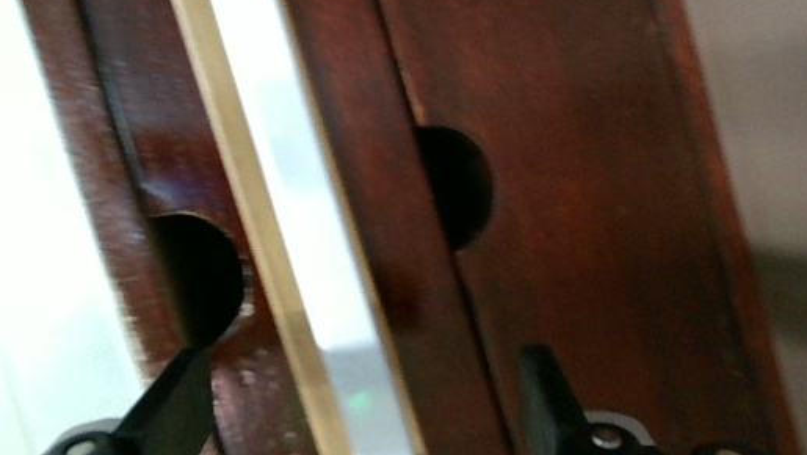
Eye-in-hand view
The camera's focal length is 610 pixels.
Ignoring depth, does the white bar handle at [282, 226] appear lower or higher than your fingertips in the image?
higher
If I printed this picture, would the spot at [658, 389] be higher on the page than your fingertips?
no
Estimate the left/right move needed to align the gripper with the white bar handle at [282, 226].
left 18mm
